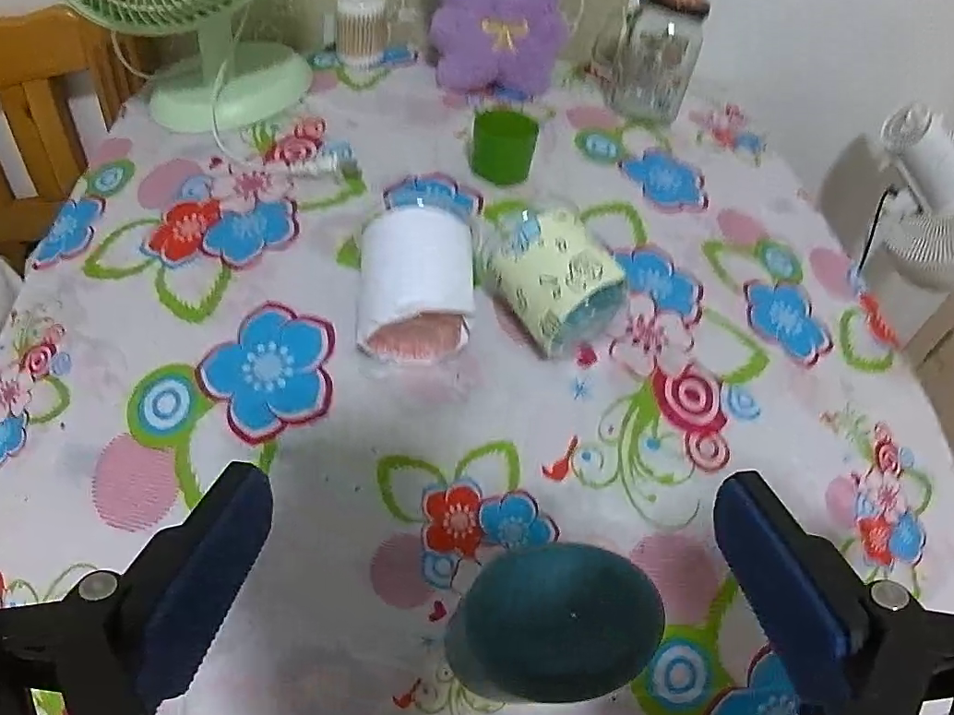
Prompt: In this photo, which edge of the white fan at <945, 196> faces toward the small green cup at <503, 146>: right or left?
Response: Left.

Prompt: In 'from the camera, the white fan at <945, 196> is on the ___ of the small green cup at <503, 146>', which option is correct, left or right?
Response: Right.

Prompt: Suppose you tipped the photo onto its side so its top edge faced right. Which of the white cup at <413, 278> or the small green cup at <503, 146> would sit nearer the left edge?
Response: The white cup.

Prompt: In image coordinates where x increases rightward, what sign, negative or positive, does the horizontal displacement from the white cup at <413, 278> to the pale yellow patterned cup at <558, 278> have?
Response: Positive.

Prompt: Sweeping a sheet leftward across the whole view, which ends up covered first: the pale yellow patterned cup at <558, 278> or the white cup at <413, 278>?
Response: The pale yellow patterned cup.

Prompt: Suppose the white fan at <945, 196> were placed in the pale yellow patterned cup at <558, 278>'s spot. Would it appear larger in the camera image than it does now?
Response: Yes.

